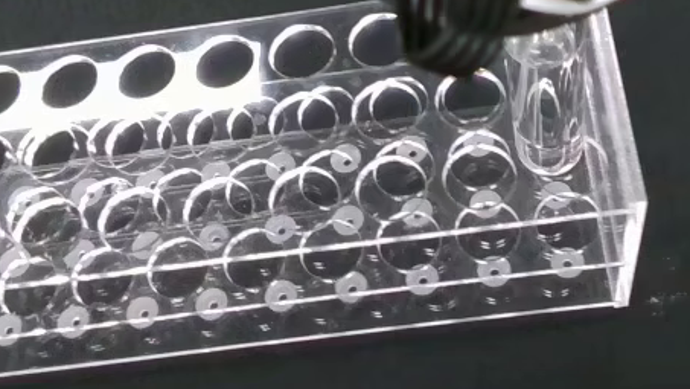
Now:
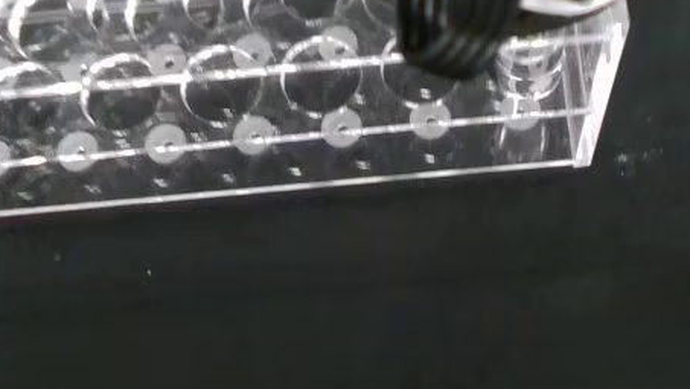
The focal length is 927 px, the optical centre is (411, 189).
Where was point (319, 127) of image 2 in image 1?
[404, 279]
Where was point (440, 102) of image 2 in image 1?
[503, 259]
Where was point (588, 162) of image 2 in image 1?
[626, 303]
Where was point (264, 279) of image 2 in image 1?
out of view
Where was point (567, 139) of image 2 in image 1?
[607, 285]
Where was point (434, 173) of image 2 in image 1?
[498, 315]
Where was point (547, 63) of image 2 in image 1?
[587, 225]
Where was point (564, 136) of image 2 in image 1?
[604, 283]
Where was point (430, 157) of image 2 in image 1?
[492, 301]
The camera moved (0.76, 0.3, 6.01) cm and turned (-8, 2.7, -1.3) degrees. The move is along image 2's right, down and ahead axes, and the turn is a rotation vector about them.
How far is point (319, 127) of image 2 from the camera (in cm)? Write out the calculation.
Same point in image 1: (404, 279)
Lens distortion: small
Without the rotation = (404, 279) rotated by (8, -2.7, 1.3) degrees = (360, 149)
Shift in x = 360 - 319 = 41 px
Pixels from centre = 360 - 411 = -51 px
Depth = (focal length * move right - pixels from centre * move ahead) / shift = (927 * 0.76 - (-51) * 6.01) / 41 = (704.52 - (-306.51)) / 41 = 1011.03 / 41 = 24.7 cm
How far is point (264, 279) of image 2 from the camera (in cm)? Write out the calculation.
Same point in image 1: out of view, so can't triangulate
Depth by eye ~ 24.3 cm
